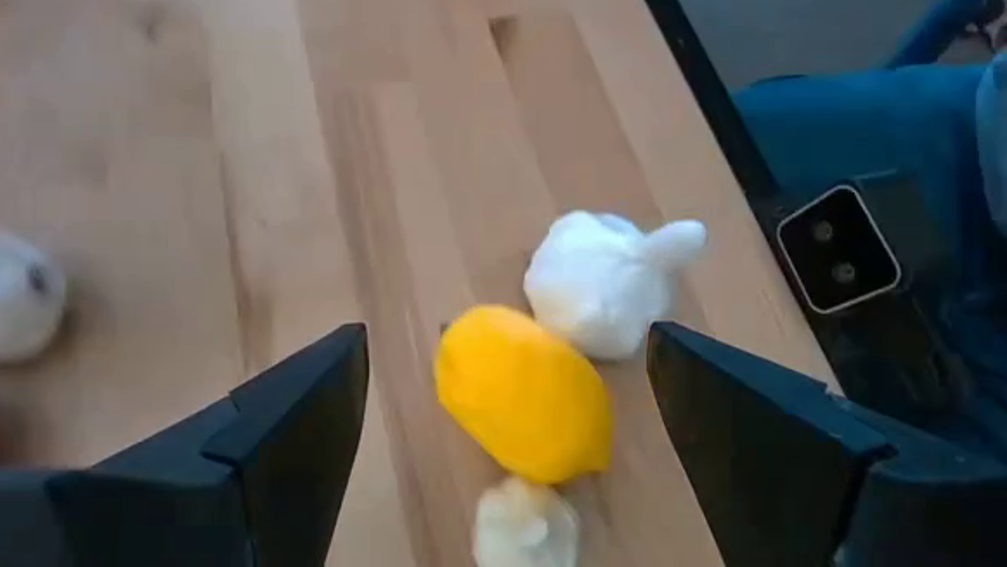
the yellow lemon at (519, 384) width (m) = 0.043
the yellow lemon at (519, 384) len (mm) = 68
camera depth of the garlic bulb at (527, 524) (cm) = 17.9
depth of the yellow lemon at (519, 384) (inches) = 6.9
